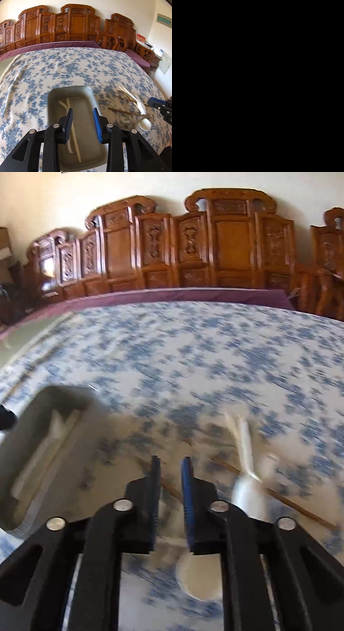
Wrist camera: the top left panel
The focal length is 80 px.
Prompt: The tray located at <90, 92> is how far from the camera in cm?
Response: 23.2 cm

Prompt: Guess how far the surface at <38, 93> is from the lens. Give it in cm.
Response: 25.5 cm

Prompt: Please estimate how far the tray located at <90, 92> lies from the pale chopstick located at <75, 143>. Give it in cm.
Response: 14.7 cm

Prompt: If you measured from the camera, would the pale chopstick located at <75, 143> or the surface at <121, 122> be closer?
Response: the pale chopstick located at <75, 143>

